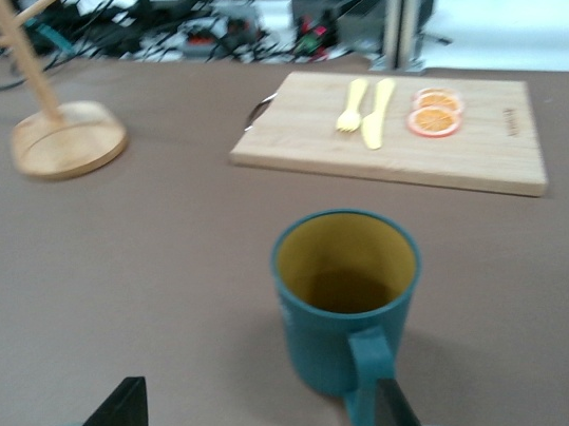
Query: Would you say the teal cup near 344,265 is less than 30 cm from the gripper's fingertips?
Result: Yep
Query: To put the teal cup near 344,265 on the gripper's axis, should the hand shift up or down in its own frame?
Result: Up
